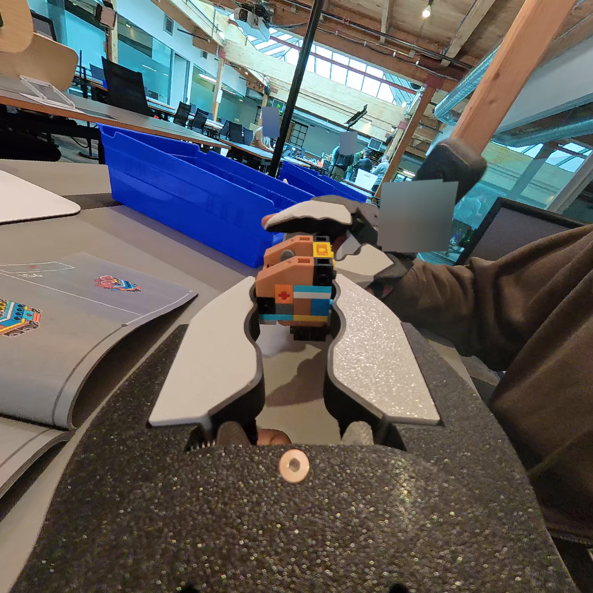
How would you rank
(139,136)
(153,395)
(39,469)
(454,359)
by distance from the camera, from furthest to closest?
1. (139,136)
2. (454,359)
3. (39,469)
4. (153,395)

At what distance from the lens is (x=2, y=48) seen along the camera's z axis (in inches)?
11.36

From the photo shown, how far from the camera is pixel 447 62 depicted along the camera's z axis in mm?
4476

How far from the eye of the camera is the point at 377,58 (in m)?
4.79

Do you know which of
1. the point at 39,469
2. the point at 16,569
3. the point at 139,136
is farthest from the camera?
the point at 139,136

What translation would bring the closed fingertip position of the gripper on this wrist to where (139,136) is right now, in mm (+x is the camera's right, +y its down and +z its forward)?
(-251, -247, 254)

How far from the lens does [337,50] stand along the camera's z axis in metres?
4.87

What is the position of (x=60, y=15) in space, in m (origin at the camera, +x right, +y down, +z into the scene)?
(-3.950, -4.699, 4.162)

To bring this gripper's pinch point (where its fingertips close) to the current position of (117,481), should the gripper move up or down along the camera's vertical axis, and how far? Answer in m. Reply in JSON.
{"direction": "down", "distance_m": 0.047}

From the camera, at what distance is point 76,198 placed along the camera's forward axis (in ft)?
1.19

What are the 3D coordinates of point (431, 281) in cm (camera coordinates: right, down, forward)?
(17.8, -1.9, 32.9)

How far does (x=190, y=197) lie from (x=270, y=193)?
0.647 feet

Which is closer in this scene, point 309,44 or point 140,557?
point 140,557

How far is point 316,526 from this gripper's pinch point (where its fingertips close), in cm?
11.3

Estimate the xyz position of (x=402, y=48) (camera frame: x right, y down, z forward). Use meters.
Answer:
(1.937, -4.539, 4.556)

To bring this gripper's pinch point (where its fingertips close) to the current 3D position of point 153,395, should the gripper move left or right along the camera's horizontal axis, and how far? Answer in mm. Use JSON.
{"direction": "left", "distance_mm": 38}

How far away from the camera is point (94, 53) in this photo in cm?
456.5

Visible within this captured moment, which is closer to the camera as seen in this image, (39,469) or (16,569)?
(16,569)

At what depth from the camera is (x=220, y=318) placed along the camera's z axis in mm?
95

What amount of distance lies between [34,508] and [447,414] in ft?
0.56

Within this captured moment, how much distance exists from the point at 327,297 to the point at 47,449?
0.486 ft

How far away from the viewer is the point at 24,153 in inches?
60.28

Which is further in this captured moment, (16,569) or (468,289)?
(468,289)

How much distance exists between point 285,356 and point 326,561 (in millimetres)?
202

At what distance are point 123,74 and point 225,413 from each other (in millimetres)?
3459

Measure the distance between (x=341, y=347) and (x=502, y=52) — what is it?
202.0cm

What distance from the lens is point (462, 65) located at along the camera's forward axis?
13.960ft
